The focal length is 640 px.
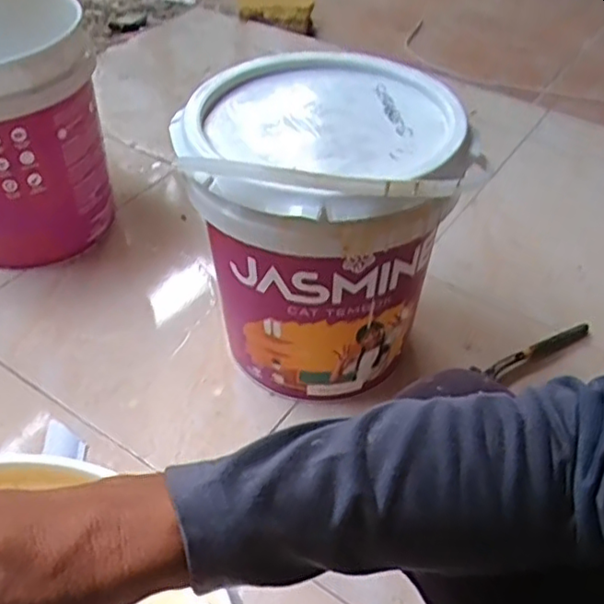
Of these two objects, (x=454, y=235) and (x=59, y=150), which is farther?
(x=454, y=235)

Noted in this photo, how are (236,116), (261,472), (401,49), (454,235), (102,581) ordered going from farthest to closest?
(401,49), (454,235), (236,116), (261,472), (102,581)

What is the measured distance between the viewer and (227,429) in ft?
2.641

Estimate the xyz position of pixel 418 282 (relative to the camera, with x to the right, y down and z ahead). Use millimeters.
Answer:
(136, -23, 754)

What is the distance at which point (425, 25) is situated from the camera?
76.80 inches

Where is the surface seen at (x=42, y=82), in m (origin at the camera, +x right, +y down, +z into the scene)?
(-0.344, -0.291, 0.855)

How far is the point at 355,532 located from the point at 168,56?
1.754 m

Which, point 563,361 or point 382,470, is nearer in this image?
point 382,470

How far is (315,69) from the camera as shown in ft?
2.572

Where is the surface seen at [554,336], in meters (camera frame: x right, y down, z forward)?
(0.347, 0.047, 0.887)

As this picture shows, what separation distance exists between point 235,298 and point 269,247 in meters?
0.156

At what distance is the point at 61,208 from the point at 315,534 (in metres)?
0.842

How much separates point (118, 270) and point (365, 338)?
47.0 cm

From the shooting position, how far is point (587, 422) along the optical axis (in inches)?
11.78

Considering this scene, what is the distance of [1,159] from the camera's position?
0.882 m

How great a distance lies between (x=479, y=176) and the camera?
2.245 ft

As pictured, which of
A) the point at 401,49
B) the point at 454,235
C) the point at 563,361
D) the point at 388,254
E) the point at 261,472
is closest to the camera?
the point at 261,472

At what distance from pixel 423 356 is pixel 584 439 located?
607 millimetres

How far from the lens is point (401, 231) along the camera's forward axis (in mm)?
617

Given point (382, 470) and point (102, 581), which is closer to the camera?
point (102, 581)

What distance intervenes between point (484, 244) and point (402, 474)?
2.792 ft

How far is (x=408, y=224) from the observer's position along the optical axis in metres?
0.606

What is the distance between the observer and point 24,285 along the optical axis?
99.0 cm
